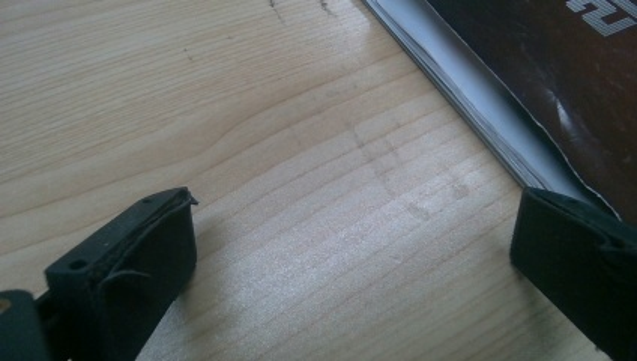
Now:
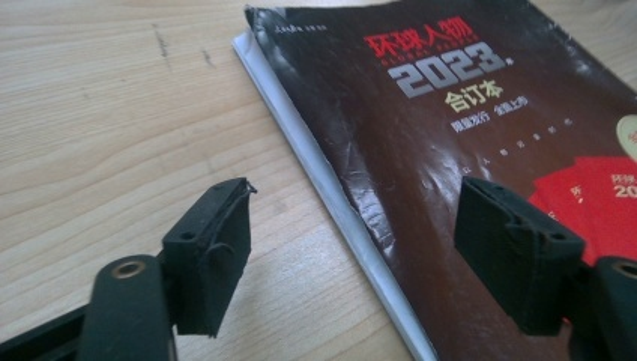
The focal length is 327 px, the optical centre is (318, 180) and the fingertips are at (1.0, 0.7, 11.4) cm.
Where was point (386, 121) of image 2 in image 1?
[585, 68]
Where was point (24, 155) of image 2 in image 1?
[133, 132]
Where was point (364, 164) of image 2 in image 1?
[585, 126]
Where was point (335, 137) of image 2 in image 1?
[536, 90]
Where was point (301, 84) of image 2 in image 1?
[470, 23]
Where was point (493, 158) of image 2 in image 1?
out of view
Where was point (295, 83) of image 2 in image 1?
[462, 21]
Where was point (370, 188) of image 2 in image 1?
[600, 160]
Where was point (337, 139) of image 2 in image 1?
[539, 92]
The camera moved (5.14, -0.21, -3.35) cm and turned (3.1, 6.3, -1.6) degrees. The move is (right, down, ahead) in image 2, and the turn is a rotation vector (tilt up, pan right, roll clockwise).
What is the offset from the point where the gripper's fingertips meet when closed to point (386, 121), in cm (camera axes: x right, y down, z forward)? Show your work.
Same point in image 1: (585, 68)
Lens distortion: small
Without the rotation = (585, 68) rotated by (-3.1, -6.3, 1.6) degrees = (529, 101)
Parallax in x = 529 - 386 = 143 px
Pixels from centre = 529 - 318 = 211 px
Depth = (focal length * move right - pixels from centre * move ahead) / parallax = (327 * 5.14 - 211 * (-3.35)) / 143 = (1680.78 - (-706.85)) / 143 = 2387.63 / 143 = 16.7 cm
Right of the camera = (x - centre x) * depth / focal length = (386 - 318) * 16.7 / 327 = 3.5 cm
Down from the camera = (y - centre y) * depth / focal length = (121 - 180) * 16.7 / 327 = -3.0 cm
From the fingertips = (right, down, depth) - fingertips = (3.5, -3.0, 16.7) - (1.0, 0.7, 11.4) = (2.5, -3.7, 5.3) cm
Between the fingers? no
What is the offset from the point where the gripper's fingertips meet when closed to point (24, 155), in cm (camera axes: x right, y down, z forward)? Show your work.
Same point in image 1: (133, 132)
Lens distortion: small
Without the rotation = (133, 132) rotated by (-3.1, -6.3, 1.6) degrees = (85, 141)
Parallax in x = 85 - 24 = 61 px
Pixels from centre = 85 - 318 = -233 px
Depth = (focal length * move right - pixels from centre * move ahead) / parallax = (327 * 5.14 - (-233) * (-3.35)) / 61 = (1680.78 - 780.55) / 61 = 900.23 / 61 = 14.8 cm
Right of the camera ≈ -13.5 cm
Down from the camera ≈ -1.1 cm
From the fingertips = (right, down, depth) - fingertips = (-13.5, -1.1, 14.8) - (1.0, 0.7, 11.4) = (-14.5, -1.8, 3.4) cm
Between the fingers? no
